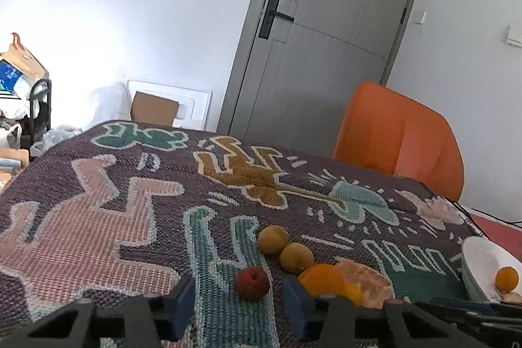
For the small dark red apple located at (252, 284) to end up at the white plate located at (483, 256), does it shift right or left?
Answer:
right
The small dark red apple located at (252, 284) is where the white plate located at (483, 256) needs to go. Does it have to move closer to the camera or farther from the camera?
Answer:
closer
left or right: which way does the white plate located at (483, 256) go to reach the patterned cloth located at (127, 207)?
Answer:
left
In this gripper camera view, is the small dark red apple located at (252, 284) narrow enough to fit between fingers that open to 60 mm?
Answer:
yes
To get to the small dark red apple located at (252, 284), does the patterned cloth located at (127, 207) need to travel up or down in the frame?
Answer:
down
